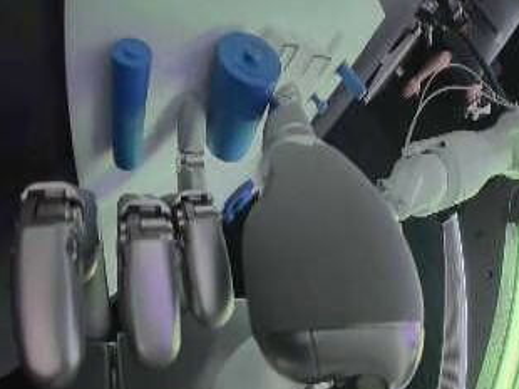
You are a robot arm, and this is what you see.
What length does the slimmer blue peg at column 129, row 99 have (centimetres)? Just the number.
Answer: 5
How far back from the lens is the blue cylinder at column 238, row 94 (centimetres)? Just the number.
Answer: 11
